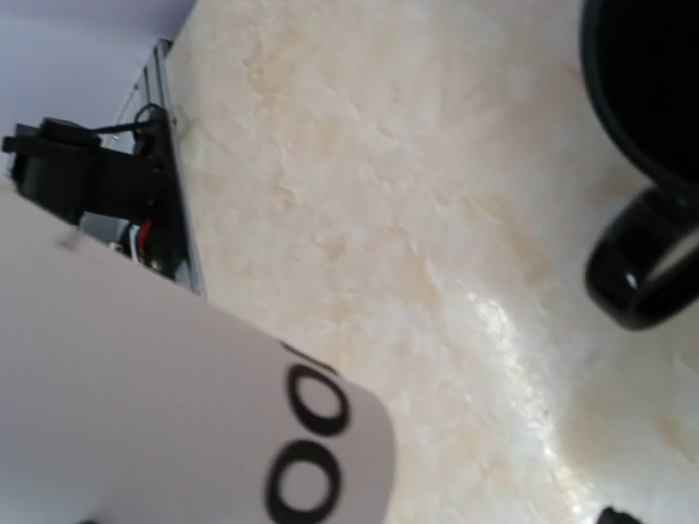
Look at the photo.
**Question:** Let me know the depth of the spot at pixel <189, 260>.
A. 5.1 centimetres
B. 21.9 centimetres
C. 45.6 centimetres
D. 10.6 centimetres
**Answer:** C

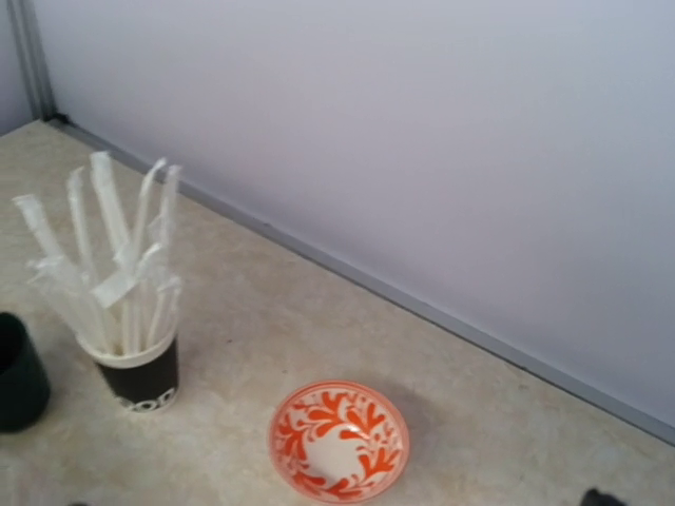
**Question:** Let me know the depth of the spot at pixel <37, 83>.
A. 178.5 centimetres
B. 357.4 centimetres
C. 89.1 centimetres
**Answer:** C

